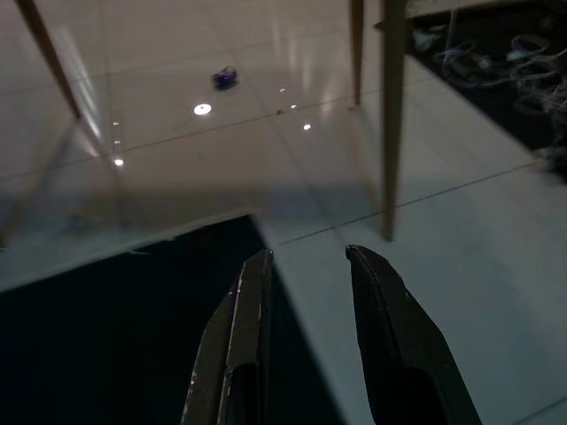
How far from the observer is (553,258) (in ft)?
3.002

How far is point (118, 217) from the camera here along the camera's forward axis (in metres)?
1.013

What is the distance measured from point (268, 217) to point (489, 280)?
1.898ft

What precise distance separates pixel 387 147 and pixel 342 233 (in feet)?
0.910

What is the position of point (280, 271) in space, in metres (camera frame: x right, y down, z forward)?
(-0.008, 0.157, 0.902)

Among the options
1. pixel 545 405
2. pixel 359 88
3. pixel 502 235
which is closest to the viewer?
pixel 545 405

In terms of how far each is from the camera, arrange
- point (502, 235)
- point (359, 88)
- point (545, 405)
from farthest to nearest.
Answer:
1. point (359, 88)
2. point (502, 235)
3. point (545, 405)

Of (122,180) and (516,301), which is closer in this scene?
(516,301)

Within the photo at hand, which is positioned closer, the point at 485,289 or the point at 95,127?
the point at 485,289

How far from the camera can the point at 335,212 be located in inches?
39.89

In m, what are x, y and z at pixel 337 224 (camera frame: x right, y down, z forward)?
(0.148, 0.044, 0.989)

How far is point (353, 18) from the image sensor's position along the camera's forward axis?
41.46 inches

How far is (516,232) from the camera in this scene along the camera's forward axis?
0.963 meters

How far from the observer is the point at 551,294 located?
0.858 meters

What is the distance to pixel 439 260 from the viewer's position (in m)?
0.913

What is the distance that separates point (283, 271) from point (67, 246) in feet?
1.893

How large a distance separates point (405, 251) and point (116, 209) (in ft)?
2.644

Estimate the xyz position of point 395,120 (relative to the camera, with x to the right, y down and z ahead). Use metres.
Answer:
(0.234, -0.183, 0.755)

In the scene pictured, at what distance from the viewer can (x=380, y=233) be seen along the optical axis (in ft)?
3.173

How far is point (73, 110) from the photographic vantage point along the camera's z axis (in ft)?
4.147

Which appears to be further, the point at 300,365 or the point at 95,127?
the point at 95,127

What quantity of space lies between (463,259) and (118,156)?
107.4 centimetres

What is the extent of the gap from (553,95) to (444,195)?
0.723 metres
